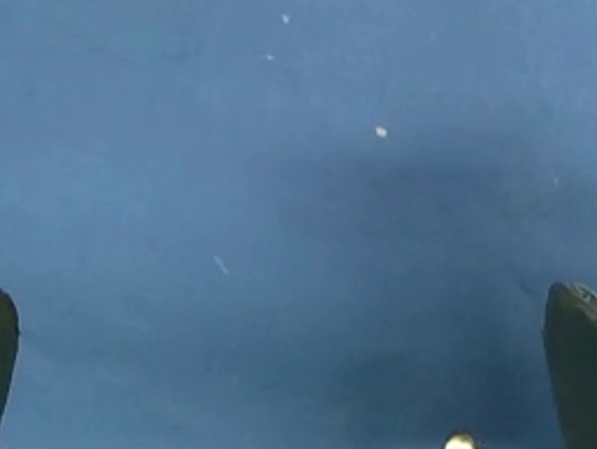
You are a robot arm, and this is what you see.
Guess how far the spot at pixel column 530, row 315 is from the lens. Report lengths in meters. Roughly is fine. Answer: Around 0.32 m.
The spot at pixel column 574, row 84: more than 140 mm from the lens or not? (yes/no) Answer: yes
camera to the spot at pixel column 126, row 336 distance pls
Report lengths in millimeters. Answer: Estimated at 286 mm.
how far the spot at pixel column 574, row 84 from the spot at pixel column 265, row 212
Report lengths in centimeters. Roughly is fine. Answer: ~12 cm
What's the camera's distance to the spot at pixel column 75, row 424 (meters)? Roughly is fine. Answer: 0.29 m, roughly.
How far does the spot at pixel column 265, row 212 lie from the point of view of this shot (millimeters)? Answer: That's 291 mm.
